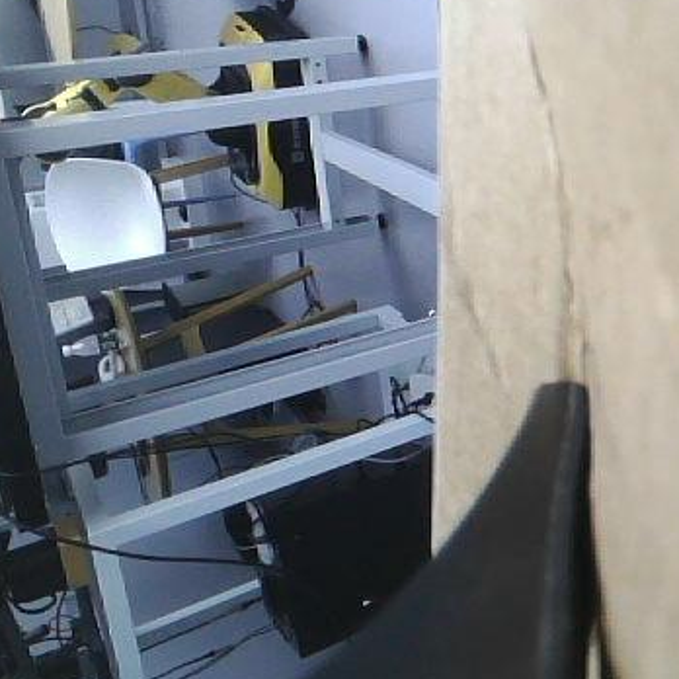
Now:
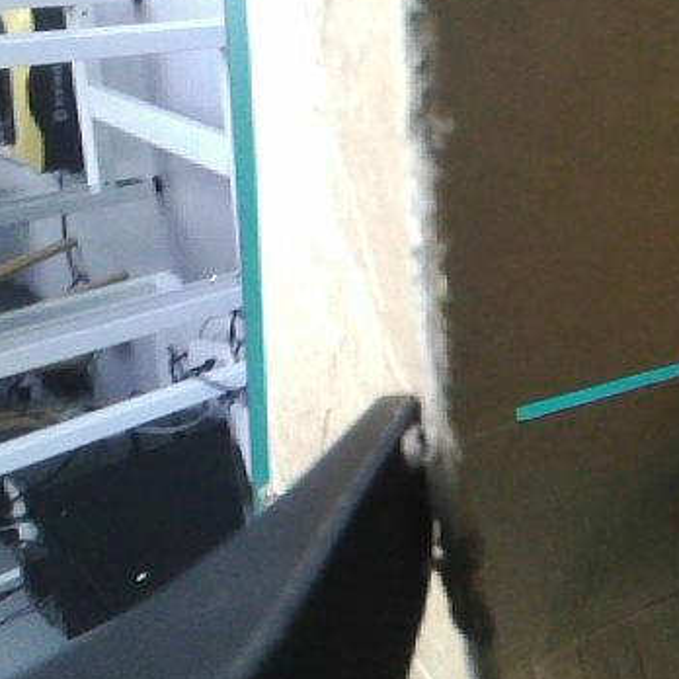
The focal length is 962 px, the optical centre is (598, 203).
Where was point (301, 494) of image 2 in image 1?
on the gripper
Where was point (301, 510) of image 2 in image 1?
on the gripper
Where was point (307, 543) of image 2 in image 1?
on the gripper
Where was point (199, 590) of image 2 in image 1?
on the gripper
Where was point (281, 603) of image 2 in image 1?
on the gripper
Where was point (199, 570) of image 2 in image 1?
on the gripper
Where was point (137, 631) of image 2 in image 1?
on the gripper
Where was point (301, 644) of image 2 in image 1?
on the gripper
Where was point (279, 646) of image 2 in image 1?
on the gripper
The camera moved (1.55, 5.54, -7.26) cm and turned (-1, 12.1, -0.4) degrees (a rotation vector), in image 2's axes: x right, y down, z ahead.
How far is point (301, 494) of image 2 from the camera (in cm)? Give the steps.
Match in image 1: it moves with the camera, so can't triangulate
Depth by eye ≈ 9.1 cm
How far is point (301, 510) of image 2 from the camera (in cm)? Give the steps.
Match in image 1: it moves with the camera, so can't triangulate
Depth by eye ≈ 8.8 cm
